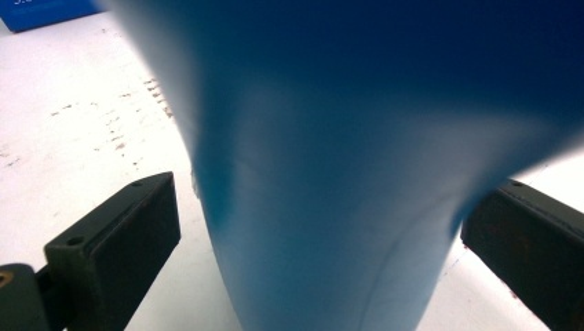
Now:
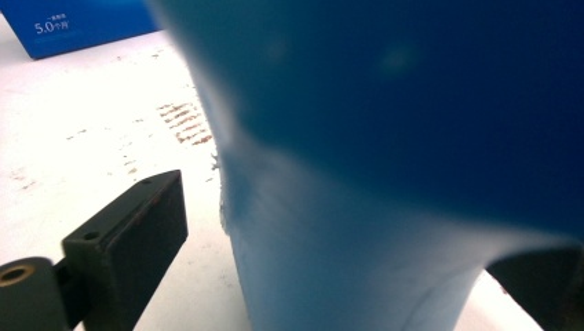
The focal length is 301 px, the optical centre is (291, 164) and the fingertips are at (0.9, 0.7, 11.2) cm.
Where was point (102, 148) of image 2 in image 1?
[89, 123]
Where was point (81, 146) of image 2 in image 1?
[67, 122]
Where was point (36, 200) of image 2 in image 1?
[22, 177]
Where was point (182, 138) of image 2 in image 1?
[171, 113]
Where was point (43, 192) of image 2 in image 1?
[29, 169]
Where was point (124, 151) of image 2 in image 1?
[111, 126]
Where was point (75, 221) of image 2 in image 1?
[62, 197]
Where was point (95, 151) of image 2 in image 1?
[82, 126]
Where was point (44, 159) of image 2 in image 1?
[29, 135]
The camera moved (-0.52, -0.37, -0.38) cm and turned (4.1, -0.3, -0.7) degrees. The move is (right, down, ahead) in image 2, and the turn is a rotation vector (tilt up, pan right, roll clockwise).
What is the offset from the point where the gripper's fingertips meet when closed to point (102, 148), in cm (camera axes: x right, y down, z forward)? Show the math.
Match in image 1: (89, 123)
Lens distortion: small
Corrected for the turn = (89, 123) rotated by (-4.1, 0.3, 0.7) degrees = (93, 142)
Parallax in x = 93 - 102 = -9 px, too small to triangulate
Estimated depth ≈ 23.2 cm
Right of the camera = (x - centre x) × depth / focal length = (102 - 291) × 23.2 / 301 = -14.6 cm
Down from the camera = (y - centre y) × depth / focal length = (148 - 164) × 23.2 / 301 = -1.2 cm
Offset = (right, down, depth) - fingertips = (-14.6, -1.2, 23.2) - (0.9, 0.7, 11.2) = (-15.5, -1.9, 12.0) cm
If I closed now, would that point be between the fingertips? no
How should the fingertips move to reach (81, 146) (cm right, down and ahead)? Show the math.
Match in image 1: (67, 122)
Lens distortion: small
Corrected for the turn = (67, 122) rotated by (-4.1, 0.3, 0.7) degrees = (72, 141)
Parallax in x = 72 - 81 = -9 px, too small to triangulate
Estimated depth ≈ 23.4 cm
Right of the camera ≈ -16.5 cm
Down from the camera ≈ -1.4 cm
Offset = (right, down, depth) - fingertips = (-16.5, -1.4, 23.4) - (0.9, 0.7, 11.2) = (-17.4, -2.1, 12.2) cm
If I closed now, would that point be between the fingertips? no
